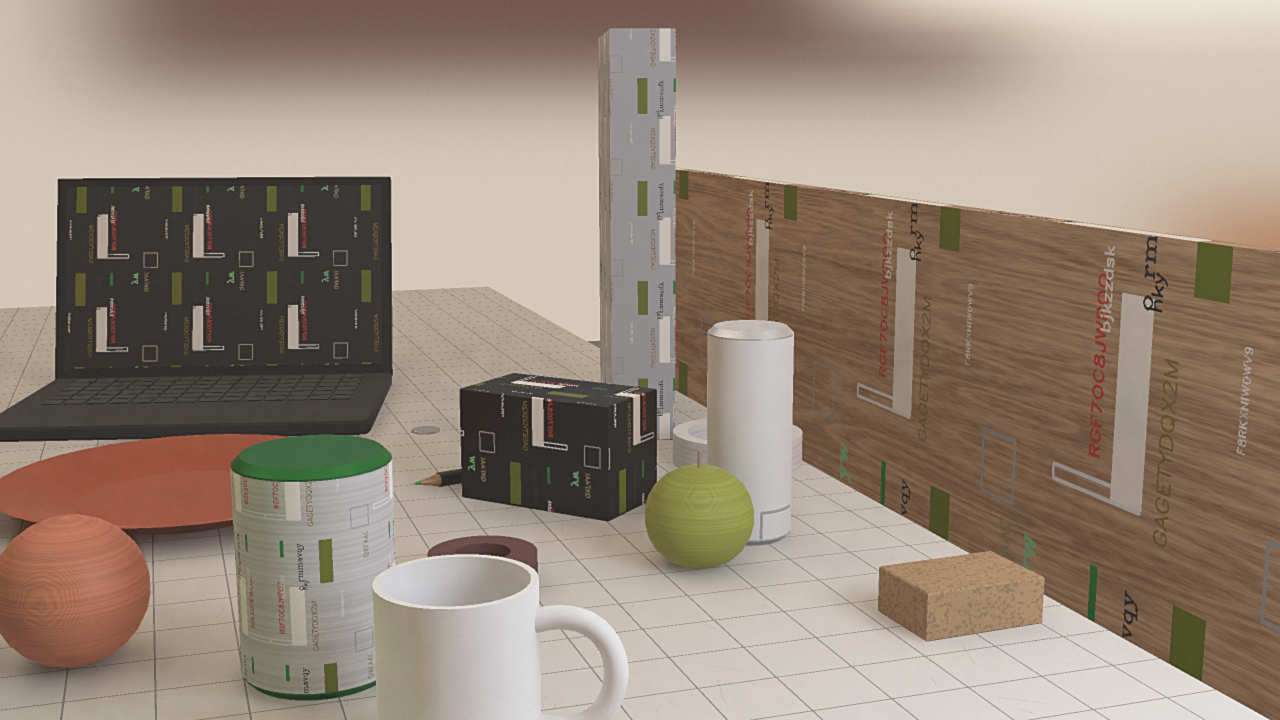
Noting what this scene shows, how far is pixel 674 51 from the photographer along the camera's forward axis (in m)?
1.104

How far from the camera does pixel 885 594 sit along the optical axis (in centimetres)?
76.5

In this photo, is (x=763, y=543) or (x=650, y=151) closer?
(x=763, y=543)

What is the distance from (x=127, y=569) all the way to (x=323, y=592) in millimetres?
109

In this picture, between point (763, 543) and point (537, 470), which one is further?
point (537, 470)

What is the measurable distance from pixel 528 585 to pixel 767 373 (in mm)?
325

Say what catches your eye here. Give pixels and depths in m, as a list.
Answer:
- box (638, 212): 1.125 m
- laptop (217, 309): 1.373 m

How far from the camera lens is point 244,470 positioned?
0.650 metres

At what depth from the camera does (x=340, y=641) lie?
0.657m

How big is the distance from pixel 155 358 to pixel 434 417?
31.1 centimetres

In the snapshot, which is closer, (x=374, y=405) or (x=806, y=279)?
(x=374, y=405)

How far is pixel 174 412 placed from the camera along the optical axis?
3.967ft

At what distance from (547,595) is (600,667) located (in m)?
0.107

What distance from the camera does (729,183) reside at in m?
1.856

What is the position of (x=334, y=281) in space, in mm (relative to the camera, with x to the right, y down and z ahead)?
(-294, -76, 1384)

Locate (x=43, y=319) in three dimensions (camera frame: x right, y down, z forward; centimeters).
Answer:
(-74.4, -5.1, 179.2)

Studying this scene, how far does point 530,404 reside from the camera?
37.53 inches

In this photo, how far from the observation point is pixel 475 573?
2.008 feet
